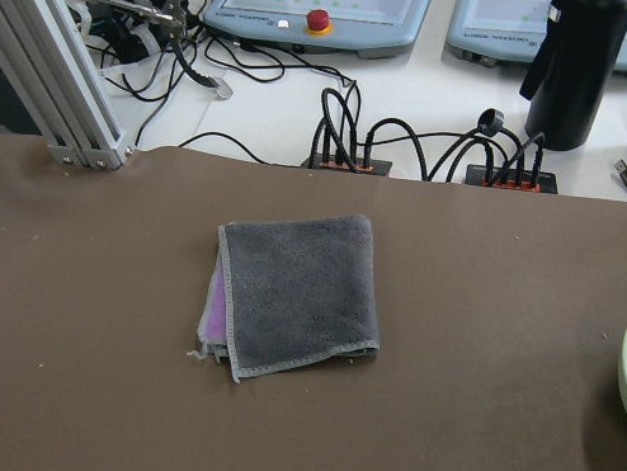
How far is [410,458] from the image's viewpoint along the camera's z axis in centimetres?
36.8

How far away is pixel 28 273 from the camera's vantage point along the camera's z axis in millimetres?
485

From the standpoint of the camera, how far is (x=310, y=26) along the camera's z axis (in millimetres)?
793

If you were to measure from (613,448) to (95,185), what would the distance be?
0.46 meters

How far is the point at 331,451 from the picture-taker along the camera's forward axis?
1.236 feet

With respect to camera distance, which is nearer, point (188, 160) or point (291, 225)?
point (291, 225)

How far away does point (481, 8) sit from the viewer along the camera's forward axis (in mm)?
778

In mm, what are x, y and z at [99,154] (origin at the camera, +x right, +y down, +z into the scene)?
(-192, -73, 545)

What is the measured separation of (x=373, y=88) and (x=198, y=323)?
0.43m

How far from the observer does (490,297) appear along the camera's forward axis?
0.43 meters

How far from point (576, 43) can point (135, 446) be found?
0.52m

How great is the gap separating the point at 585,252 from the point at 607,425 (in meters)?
0.14

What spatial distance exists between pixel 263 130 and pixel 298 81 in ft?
0.32

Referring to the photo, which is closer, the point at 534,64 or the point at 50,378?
the point at 50,378

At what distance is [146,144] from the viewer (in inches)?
28.70

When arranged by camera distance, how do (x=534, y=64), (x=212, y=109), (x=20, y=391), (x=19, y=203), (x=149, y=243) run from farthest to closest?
(x=212, y=109)
(x=534, y=64)
(x=19, y=203)
(x=149, y=243)
(x=20, y=391)

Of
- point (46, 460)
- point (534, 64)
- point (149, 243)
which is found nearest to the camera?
point (46, 460)

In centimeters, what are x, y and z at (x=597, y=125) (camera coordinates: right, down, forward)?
(32.8, -12.8, 66.7)

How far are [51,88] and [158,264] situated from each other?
18.7 centimetres

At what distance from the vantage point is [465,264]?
0.45 meters

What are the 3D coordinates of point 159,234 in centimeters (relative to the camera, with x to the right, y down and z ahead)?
(-12.7, -0.1, 49.6)

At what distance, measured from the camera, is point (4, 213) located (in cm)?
52.5

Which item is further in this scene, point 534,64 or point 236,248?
point 534,64
